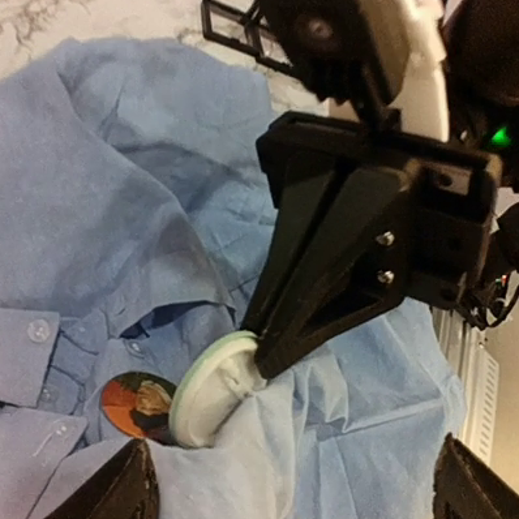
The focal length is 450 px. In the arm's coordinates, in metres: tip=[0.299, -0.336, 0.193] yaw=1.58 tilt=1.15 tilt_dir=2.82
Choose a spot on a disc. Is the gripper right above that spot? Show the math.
Disc: pixel (209, 390)
Going straight down, the gripper lands at: (235, 473)
Gap right in the image ≈ -0.008 m
Gap up in the image ≈ 0.024 m
Image right, in the arm's axes = (cos(yaw), sin(yaw)) = (cos(1.58), sin(1.58)) = (-0.009, 1.000)
Image up, in the arm's axes = (-sin(yaw), cos(yaw)) = (-1.000, -0.009)
Move = gap right × image right + gap up × image up = -0.008 × (-0.009, 1.000) + 0.024 × (-1.000, -0.009) = (-0.024, -0.008) m
New position = tip + move = (0.299, -0.336) + (-0.024, -0.008) = (0.275, -0.344) m
Distance to move = √((-0.024)² + (-0.008)²) = 0.025 m
Lined up (within 0.02 m)? 0.025 ≥ 0.02, so no
